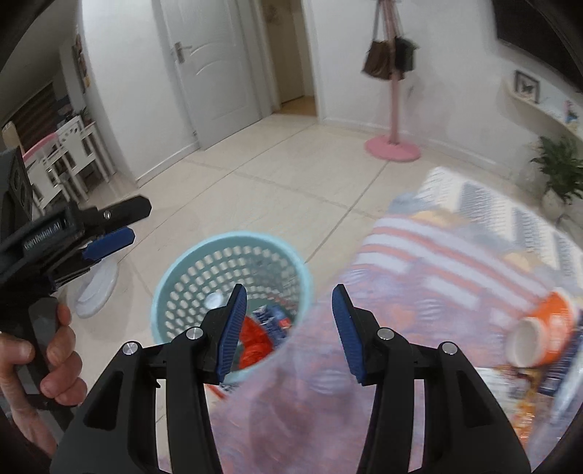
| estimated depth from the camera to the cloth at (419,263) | 0.23 m |
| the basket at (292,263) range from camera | 0.36 m |
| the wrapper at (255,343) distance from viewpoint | 0.44 m |
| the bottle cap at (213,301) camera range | 0.41 m |
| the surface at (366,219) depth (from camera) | 0.87 m |
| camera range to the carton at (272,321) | 0.49 m |
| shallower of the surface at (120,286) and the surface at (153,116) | the surface at (120,286) |
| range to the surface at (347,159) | 1.24 m |
